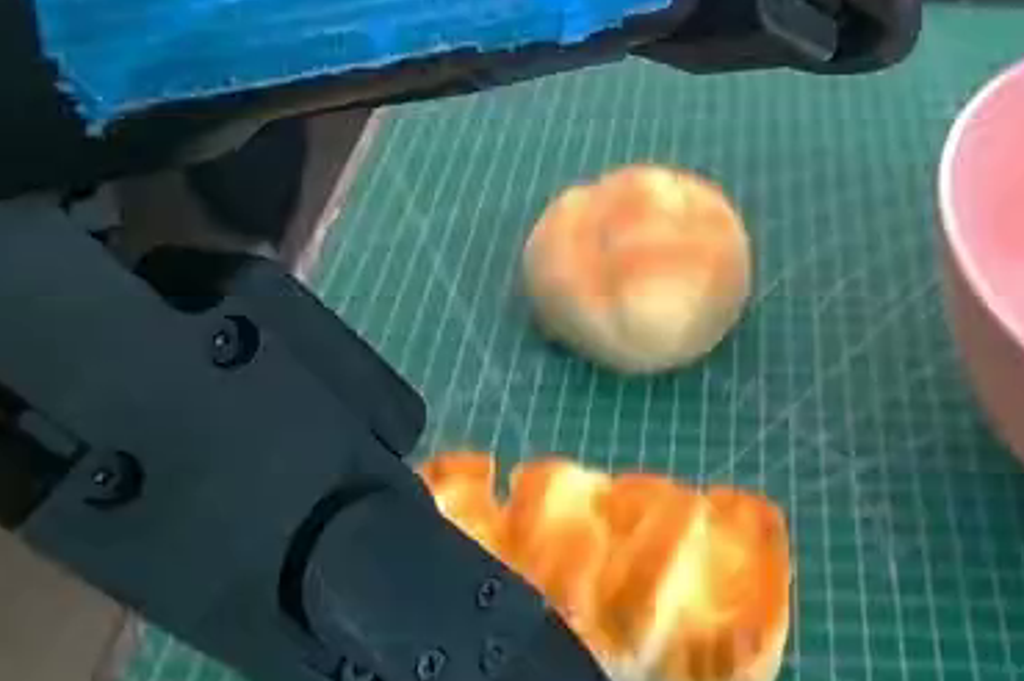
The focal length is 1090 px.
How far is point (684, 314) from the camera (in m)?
0.359
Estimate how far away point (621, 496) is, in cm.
29.1
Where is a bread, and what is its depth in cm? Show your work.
Position in the image: (637, 256)
Opposite edges: (524, 269), (751, 269)
Apparent size = 751 - 524 = 227 px
Physical size: about 7.8 cm
Depth = focal length * physical size / apparent size = 1090 * 7.8 / 227 = 37.5 cm
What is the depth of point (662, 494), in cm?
29.1
